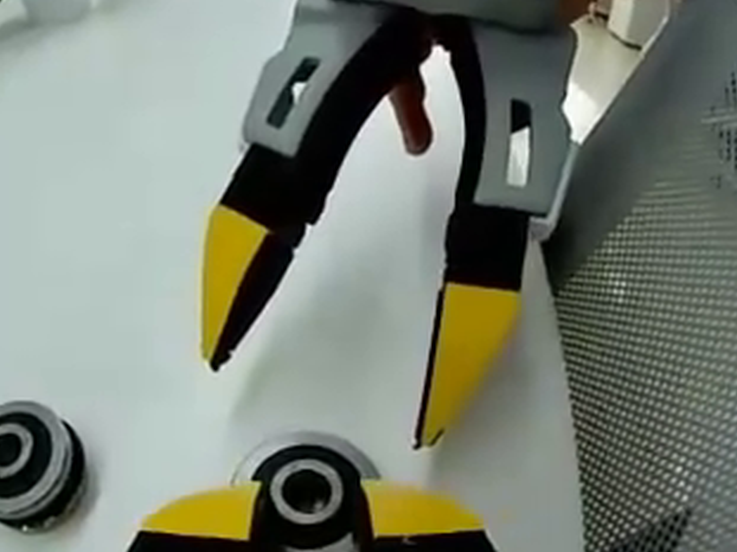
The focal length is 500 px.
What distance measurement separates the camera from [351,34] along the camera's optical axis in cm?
14.6

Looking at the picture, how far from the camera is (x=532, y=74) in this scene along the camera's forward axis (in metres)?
0.13

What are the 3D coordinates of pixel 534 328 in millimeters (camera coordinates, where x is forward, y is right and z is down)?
(200, 69, 22)

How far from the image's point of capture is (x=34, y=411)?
0.13 m

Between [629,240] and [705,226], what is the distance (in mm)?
44

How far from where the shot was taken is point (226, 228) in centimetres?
14.5

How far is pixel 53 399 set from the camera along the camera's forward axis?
155 millimetres

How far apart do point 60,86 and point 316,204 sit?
1.207 ft

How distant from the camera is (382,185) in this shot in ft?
0.88

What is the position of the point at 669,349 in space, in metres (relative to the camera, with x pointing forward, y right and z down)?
(0.181, 0.125, 0.031)

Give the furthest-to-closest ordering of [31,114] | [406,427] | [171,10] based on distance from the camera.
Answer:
[171,10], [31,114], [406,427]

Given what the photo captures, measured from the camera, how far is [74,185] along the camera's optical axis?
0.26 meters

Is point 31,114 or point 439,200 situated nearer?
point 439,200

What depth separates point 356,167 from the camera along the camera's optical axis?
0.28 meters

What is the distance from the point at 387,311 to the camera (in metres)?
0.20

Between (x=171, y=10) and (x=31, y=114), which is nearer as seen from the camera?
(x=31, y=114)

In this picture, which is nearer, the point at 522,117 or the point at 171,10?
the point at 522,117

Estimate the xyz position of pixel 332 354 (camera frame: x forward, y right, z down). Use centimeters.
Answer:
(18.3, -1.3, 2.9)

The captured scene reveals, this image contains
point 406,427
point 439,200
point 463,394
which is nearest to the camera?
point 463,394

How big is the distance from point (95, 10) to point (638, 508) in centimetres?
85.2

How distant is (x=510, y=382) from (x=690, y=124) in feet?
0.47

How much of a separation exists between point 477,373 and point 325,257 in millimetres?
108

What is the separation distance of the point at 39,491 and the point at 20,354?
0.259 feet
